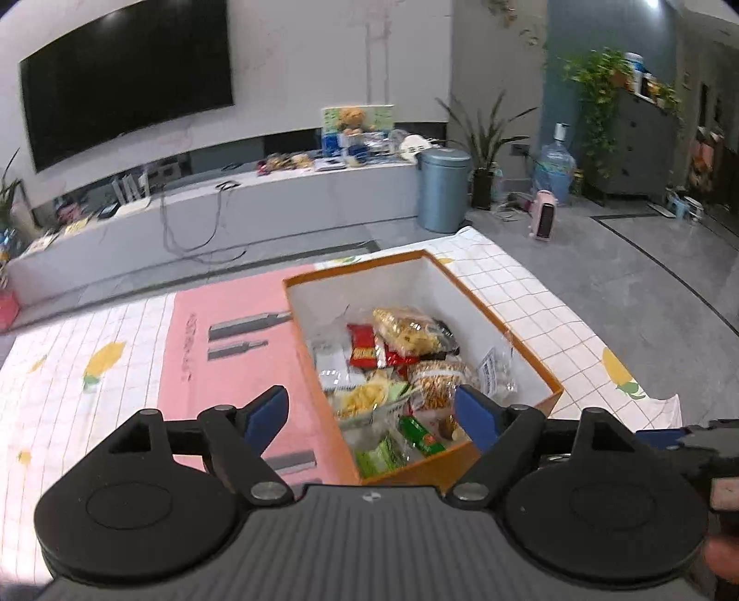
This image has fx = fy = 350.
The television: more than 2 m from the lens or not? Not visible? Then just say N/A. No
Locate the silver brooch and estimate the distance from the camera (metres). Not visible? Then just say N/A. N/A
